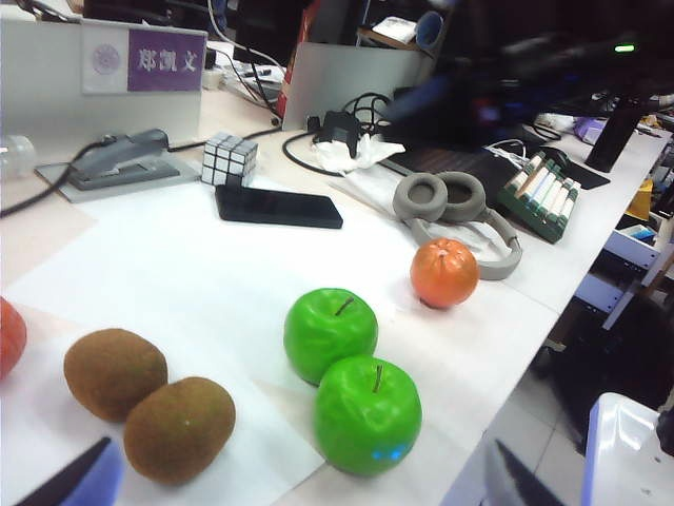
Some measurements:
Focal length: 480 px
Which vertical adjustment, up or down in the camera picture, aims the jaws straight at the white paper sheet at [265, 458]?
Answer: down
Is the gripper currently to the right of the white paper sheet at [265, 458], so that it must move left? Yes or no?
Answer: yes
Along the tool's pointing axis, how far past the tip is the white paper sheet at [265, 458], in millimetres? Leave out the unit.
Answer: 162
